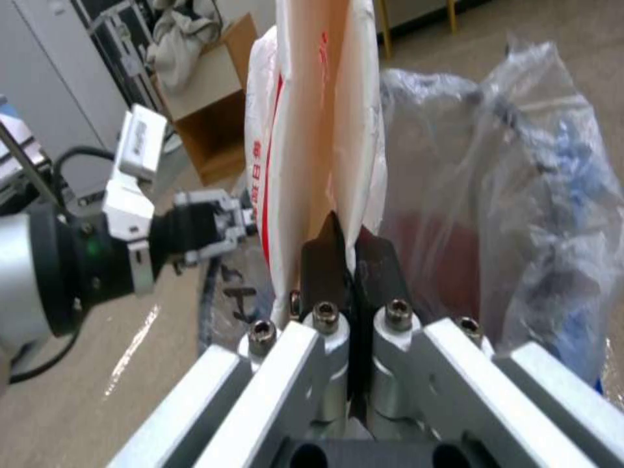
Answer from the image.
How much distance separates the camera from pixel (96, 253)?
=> Roughly 21.5 cm
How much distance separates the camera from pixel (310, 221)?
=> Roughly 13.3 cm
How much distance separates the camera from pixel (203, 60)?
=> Roughly 125.5 cm
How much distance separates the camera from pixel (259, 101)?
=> Roughly 16.2 cm
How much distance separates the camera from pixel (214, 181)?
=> Roughly 155.9 cm
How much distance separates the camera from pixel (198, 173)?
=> Roughly 155.5 cm
